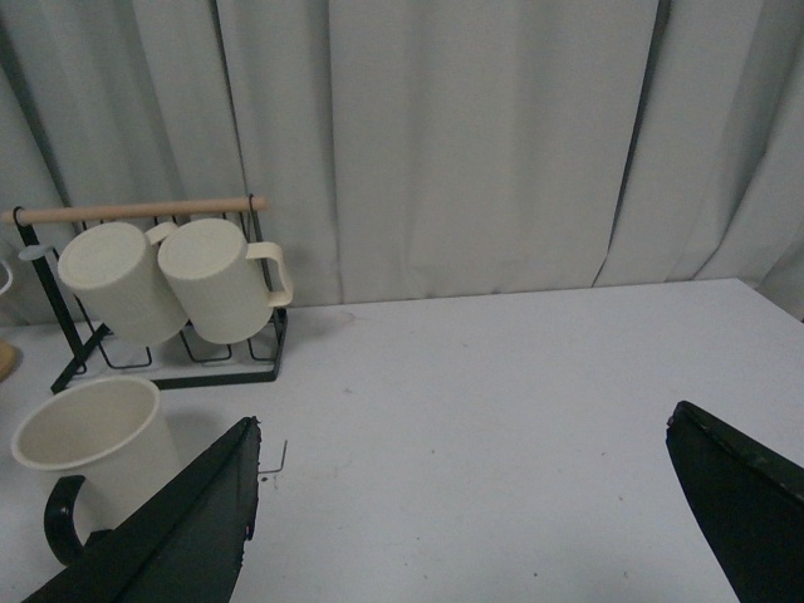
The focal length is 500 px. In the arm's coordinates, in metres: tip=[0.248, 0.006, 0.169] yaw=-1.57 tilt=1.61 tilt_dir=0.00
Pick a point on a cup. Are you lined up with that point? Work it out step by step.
Cup: pixel (207, 260)
Going straight down, the gripper lands: below the image
Error right in the image ≈ -0.177 m
Error up in the image ≈ 0.319 m
Image right, in the arm's axes = (cos(yaw), sin(yaw)) = (cos(-1.57), sin(-1.57)) = (0.001, -1.000)
Image up, in the arm's axes = (-sin(yaw), cos(yaw)) = (1.000, 0.001)
Move = error right · image right + error up · image up = -0.177 · (0.001, -1.000) + 0.319 · (1.000, 0.001) = (0.319, 0.177) m
New position = tip + move = (0.248, 0.006) + (0.319, 0.177) = (0.567, 0.183) m
Distance to move = √(0.319² + 0.177²) = 0.365 m
Lined up (within 0.02 m)? 0.365 ≥ 0.02, so no
